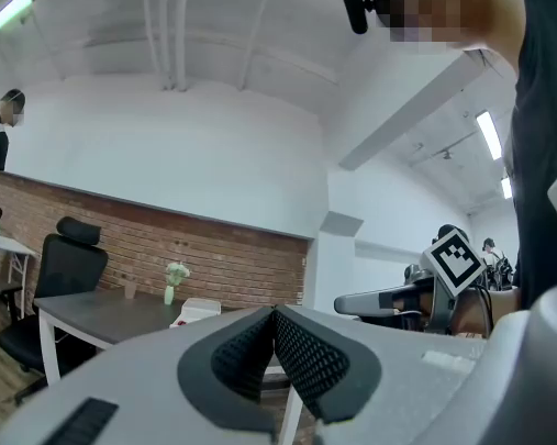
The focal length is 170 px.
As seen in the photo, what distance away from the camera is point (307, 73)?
1.50 m

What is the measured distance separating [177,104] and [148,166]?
801mm

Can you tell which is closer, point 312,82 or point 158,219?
point 158,219

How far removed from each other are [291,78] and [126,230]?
2.30 metres

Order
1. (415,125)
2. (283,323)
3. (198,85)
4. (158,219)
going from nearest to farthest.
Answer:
1. (283,323)
2. (158,219)
3. (198,85)
4. (415,125)

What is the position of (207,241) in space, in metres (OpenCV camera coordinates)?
(-0.588, 0.155, 1.305)

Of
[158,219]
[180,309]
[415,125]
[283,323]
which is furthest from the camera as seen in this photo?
[415,125]

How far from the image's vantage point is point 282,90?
173.0 centimetres

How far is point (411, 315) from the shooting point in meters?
0.15

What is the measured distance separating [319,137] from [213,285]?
192.9 cm

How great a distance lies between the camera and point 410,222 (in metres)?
2.02

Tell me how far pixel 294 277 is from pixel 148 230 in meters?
1.33

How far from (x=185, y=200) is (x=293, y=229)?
0.93 meters

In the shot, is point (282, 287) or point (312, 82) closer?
point (282, 287)

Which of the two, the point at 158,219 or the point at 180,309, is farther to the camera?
the point at 158,219

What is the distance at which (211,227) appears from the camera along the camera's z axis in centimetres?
134.4

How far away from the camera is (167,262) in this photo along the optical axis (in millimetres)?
1159

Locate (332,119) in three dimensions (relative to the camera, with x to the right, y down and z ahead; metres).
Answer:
(0.627, -1.198, 1.703)

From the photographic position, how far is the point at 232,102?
1.59 m

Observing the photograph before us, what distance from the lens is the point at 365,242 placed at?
5.387 feet

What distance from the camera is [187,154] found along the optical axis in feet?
4.23

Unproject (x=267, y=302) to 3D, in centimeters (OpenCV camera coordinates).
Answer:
(-9.2, 68.5, 133.8)

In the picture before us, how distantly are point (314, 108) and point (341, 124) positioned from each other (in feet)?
2.14
